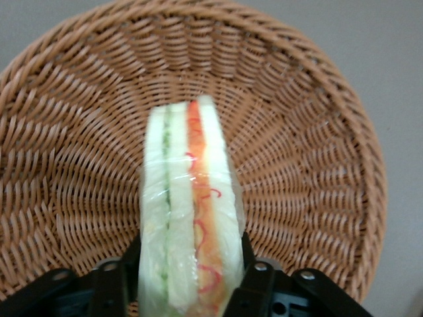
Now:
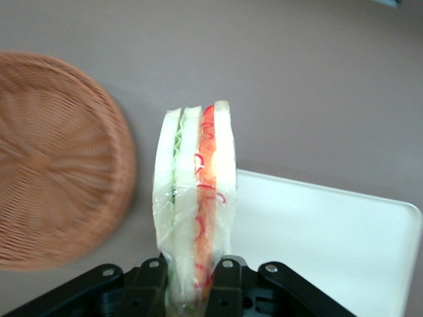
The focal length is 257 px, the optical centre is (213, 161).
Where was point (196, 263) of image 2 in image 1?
moved
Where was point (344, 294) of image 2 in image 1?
out of view
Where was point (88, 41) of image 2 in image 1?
[313, 22]
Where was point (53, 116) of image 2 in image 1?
[232, 131]
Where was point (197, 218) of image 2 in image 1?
moved
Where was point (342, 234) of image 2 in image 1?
out of view
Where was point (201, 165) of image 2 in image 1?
moved
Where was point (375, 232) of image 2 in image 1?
out of view
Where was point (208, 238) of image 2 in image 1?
moved
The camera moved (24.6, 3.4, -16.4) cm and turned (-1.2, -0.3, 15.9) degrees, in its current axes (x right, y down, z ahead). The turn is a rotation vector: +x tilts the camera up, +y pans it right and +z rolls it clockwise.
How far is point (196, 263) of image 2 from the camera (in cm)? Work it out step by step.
In image 1: it moved, so can't triangulate
Estimated depth ≈ 12.0 cm
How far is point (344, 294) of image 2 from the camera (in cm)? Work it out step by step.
In image 1: out of view, so can't triangulate
Estimated depth ≈ 45.0 cm
